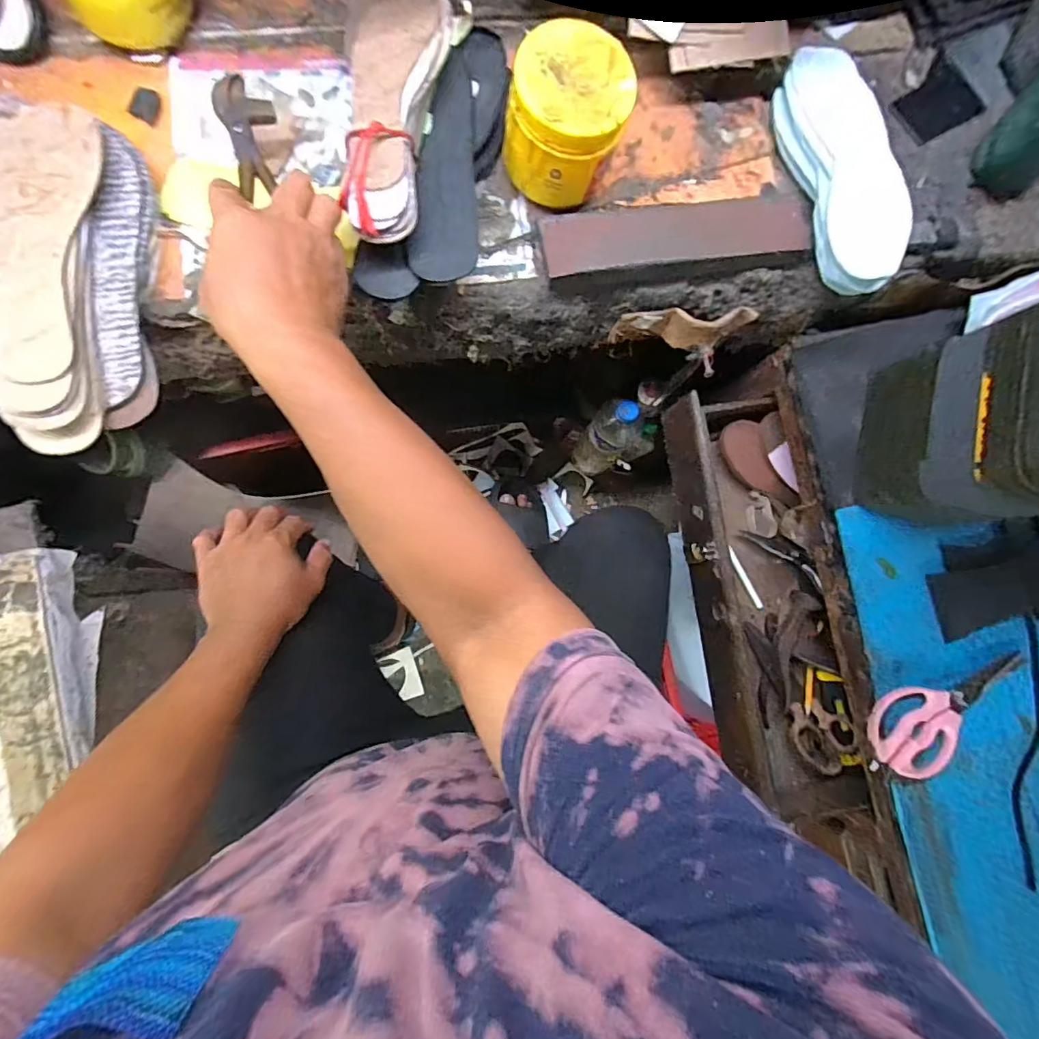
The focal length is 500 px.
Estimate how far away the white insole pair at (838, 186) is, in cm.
46.1
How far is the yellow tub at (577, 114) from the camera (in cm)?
41.9
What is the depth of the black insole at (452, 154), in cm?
43.3
